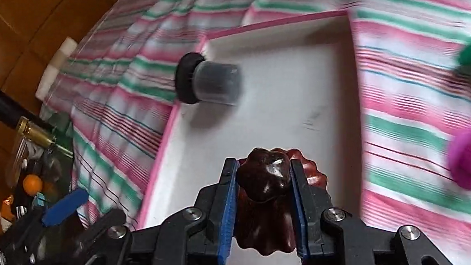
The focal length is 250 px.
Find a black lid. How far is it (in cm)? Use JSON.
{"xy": [187, 79], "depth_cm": 24.9}
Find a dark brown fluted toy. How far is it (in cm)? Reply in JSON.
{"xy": [265, 196], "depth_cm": 10.4}
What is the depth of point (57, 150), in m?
0.403
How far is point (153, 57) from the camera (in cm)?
40.6
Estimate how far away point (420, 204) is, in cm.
15.0
